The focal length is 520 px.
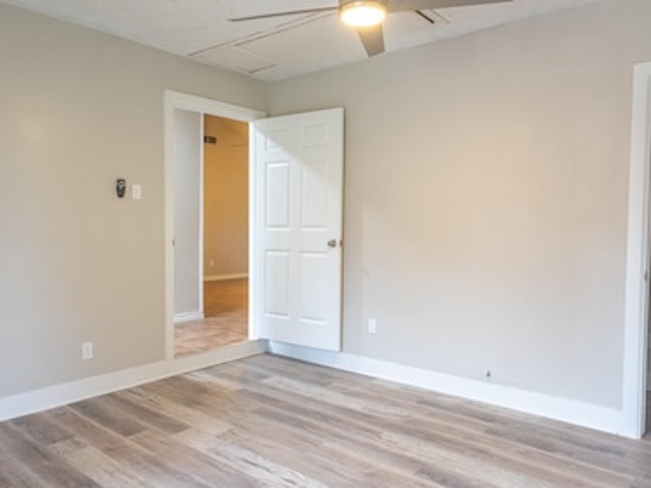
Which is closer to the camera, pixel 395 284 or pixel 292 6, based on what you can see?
pixel 292 6

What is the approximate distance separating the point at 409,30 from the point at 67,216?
8.57 feet

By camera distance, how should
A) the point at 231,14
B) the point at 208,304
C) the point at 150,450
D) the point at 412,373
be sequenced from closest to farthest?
the point at 150,450, the point at 231,14, the point at 412,373, the point at 208,304

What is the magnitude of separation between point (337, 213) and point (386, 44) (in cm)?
134

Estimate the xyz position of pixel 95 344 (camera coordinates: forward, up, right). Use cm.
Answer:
(360, -71, -163)

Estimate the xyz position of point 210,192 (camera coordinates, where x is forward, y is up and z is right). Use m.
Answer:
(9.70, 0.96, -2.17)

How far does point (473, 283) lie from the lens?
3674 mm

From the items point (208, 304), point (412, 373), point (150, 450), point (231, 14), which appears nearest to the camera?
point (150, 450)

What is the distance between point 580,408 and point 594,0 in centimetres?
243

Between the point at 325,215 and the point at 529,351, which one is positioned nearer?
the point at 529,351

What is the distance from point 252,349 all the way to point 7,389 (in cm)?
212

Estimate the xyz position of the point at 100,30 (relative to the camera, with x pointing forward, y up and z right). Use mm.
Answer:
(3534, 1473, -1557)

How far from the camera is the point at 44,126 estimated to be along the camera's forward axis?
3274 mm

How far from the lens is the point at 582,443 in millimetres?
2975

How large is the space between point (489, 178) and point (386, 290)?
1.15m

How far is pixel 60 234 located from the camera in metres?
3.37

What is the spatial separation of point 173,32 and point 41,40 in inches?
33.2

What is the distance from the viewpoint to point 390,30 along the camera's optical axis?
354 cm

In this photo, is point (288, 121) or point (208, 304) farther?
point (208, 304)

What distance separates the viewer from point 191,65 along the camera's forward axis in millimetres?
4168

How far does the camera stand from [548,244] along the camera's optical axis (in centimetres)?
336

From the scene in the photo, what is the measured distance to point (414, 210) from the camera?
3.95 metres

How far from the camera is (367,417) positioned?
331 centimetres
